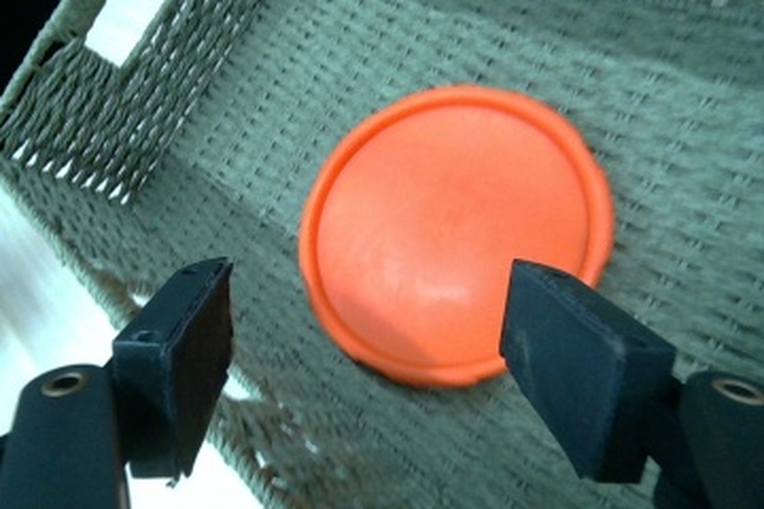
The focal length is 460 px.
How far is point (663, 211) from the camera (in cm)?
20.0
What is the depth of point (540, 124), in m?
0.213
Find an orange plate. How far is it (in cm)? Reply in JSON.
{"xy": [461, 185], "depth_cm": 22.9}
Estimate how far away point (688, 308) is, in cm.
18.8
